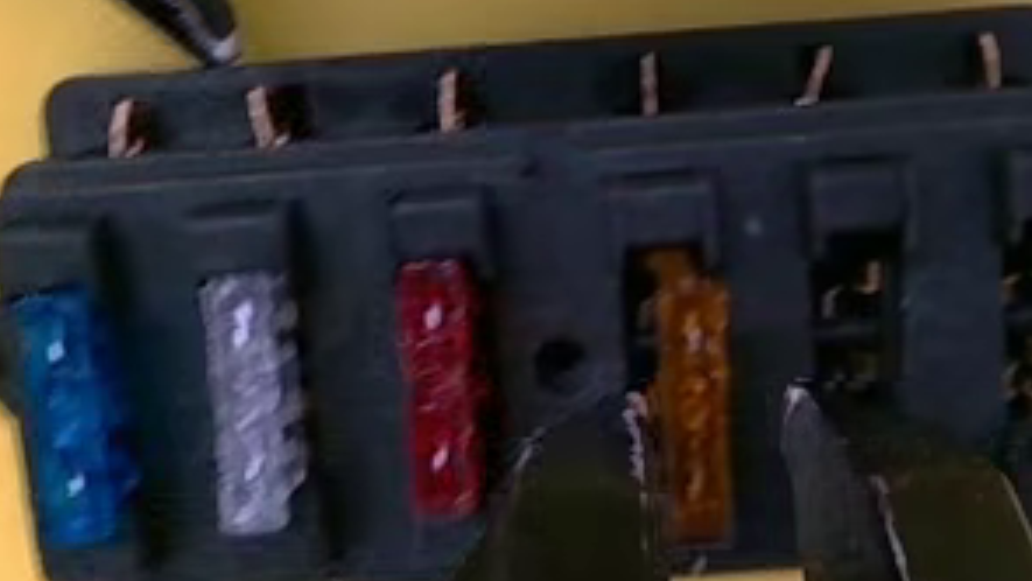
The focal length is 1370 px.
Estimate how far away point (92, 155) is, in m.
0.12
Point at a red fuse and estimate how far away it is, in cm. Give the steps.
Pixel: (442, 383)
Opposite edges: (435, 262), (455, 520)
Span in pixels = sqrt((455 - 435)**2 + (520 - 262)**2) = 259 px
Actual span ~ 2.1 cm
Distance = focal length * actual span / span in pixels = 1370 * 2.1 / 259 = 11.1 cm
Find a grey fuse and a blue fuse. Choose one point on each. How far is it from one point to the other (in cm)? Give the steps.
Grey fuse: at (253, 404), depth ~ 10.7 cm
Blue fuse: at (68, 418), depth ~ 10.7 cm
Gap across the image ~ 1.5 cm
Depth gap = 10.7 - 10.7 = 0.0 cm
Total distance = sqrt(gap across the image**2 + depth gap**2) = sqrt(1.5**2 + 0.0**2) = 1.5 cm
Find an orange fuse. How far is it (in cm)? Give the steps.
Pixel: (683, 383)
Opposite edges: (686, 253), (694, 543)
Span in pixels = sqrt((694 - 686)**2 + (543 - 253)**2) = 290 px
Actual span ~ 2.3 cm
Distance = focal length * actual span / span in pixels = 1370 * 2.3 / 290 = 10.9 cm
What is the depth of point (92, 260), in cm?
10.6
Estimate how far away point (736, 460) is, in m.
0.11
